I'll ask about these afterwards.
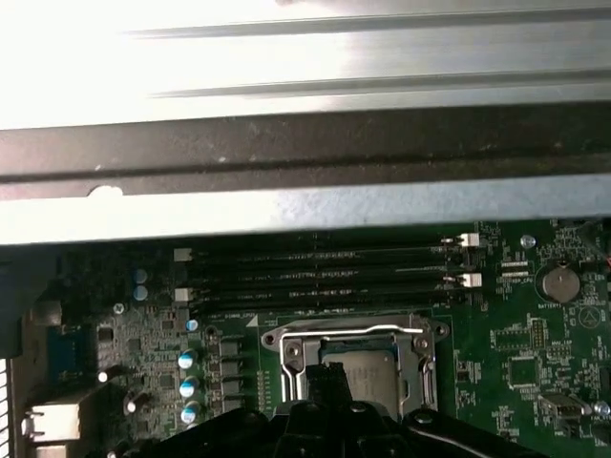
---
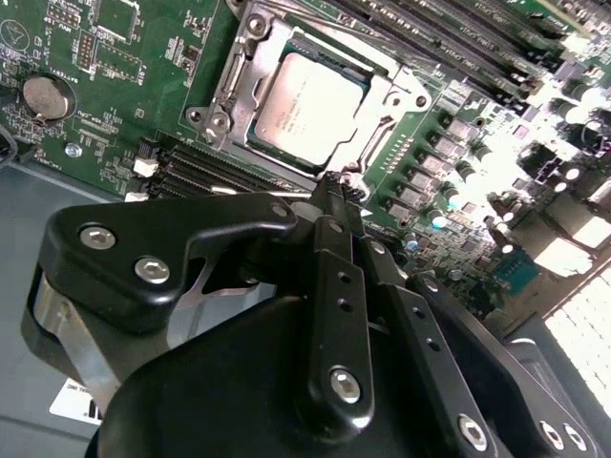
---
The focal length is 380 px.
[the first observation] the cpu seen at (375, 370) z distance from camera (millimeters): 200
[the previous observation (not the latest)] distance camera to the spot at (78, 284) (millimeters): 206
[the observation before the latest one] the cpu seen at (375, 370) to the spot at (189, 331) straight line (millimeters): 102
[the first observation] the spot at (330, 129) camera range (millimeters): 59
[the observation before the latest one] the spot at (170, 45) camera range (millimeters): 233
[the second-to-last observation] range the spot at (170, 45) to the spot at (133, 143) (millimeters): 210
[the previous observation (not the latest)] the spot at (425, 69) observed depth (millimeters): 236
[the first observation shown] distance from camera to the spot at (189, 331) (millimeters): 208
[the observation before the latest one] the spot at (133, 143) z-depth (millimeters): 59
